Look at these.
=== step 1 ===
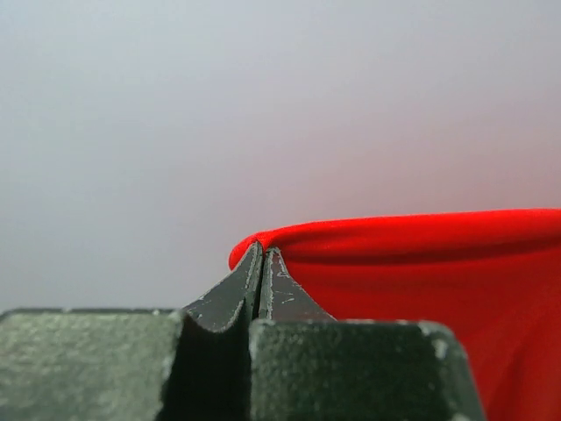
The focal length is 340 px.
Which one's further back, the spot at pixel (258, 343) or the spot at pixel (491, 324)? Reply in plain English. The spot at pixel (491, 324).
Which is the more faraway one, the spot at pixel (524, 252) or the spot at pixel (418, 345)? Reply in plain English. That's the spot at pixel (524, 252).
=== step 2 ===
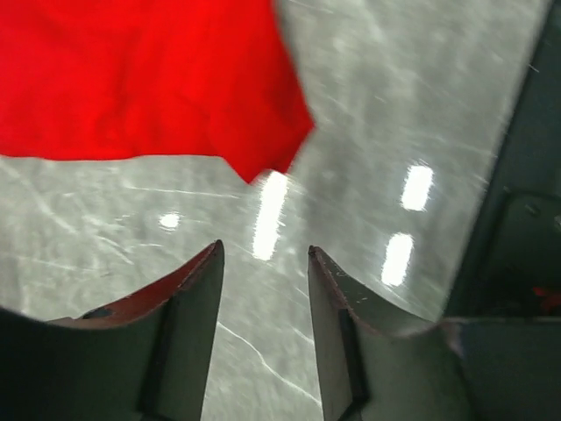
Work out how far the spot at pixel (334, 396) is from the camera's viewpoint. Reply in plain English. Its depth is about 0.084 m.
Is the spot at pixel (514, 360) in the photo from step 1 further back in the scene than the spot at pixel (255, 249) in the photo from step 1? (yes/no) yes
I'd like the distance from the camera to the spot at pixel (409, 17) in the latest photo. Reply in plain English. The spot at pixel (409, 17) in the latest photo sits about 0.218 m away.
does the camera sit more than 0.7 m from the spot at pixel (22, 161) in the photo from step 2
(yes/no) no
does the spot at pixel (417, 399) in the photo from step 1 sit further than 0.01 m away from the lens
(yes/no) yes
